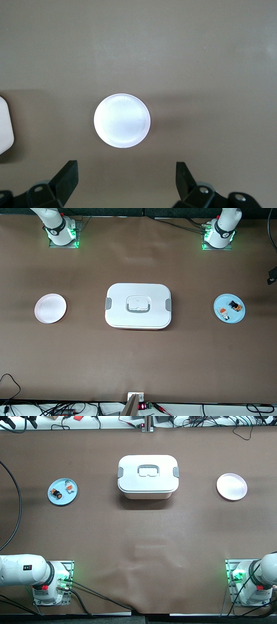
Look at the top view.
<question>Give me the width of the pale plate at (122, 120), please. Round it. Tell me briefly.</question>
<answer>Approximately 7 in.</answer>
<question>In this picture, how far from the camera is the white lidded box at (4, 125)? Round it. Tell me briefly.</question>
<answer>Roughly 21 in.</answer>
